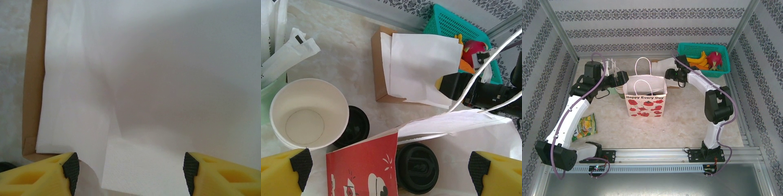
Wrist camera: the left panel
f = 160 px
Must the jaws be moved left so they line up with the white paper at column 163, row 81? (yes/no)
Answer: no
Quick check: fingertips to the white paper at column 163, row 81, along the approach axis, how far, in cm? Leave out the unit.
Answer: 11.7
